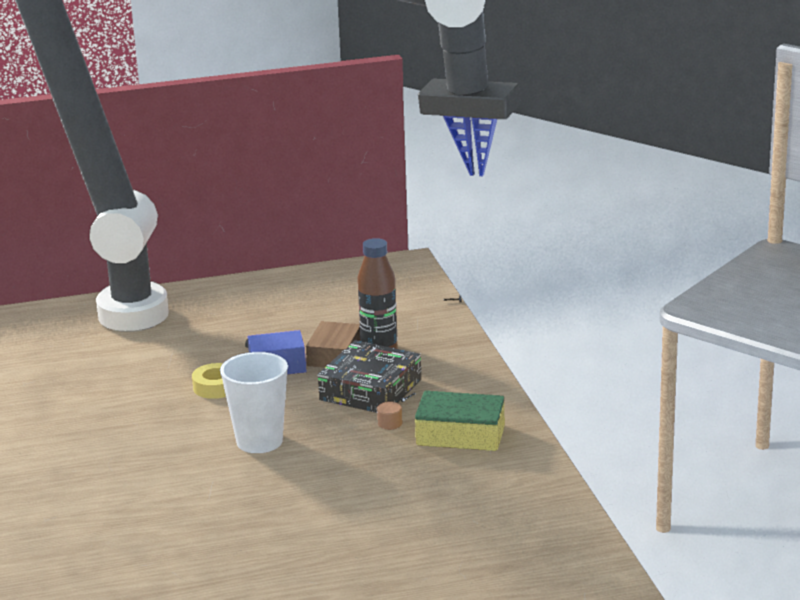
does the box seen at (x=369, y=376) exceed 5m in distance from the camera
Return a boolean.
false
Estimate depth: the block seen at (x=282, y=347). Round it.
2.3m
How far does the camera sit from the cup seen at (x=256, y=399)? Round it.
2.1m
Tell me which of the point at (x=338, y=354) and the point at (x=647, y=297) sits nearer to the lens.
the point at (x=338, y=354)
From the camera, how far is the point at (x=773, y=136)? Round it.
3.5m
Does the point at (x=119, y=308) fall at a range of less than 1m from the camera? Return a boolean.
false
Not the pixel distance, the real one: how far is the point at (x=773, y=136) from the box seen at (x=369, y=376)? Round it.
1.5m
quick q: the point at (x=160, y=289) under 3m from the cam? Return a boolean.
true
